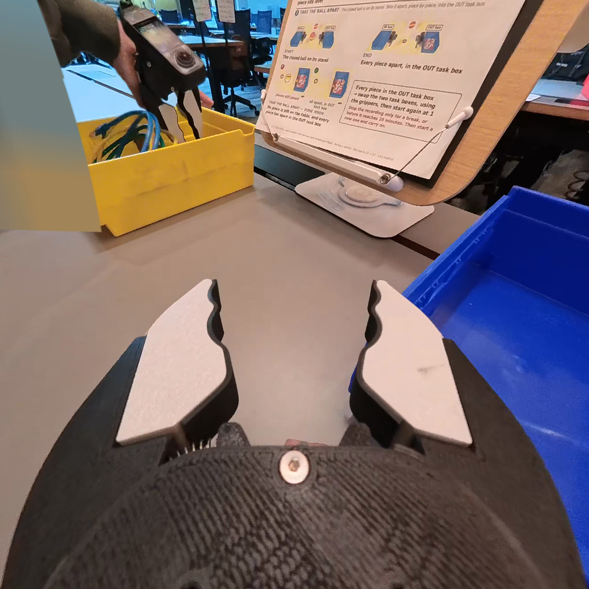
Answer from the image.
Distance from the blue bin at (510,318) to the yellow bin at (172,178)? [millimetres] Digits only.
475
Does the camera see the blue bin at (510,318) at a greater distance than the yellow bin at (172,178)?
No.
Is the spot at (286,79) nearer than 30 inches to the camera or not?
Yes.
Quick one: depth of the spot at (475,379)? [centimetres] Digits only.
7.3
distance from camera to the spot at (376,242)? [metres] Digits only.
0.378
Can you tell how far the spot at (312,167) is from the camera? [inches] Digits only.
22.2
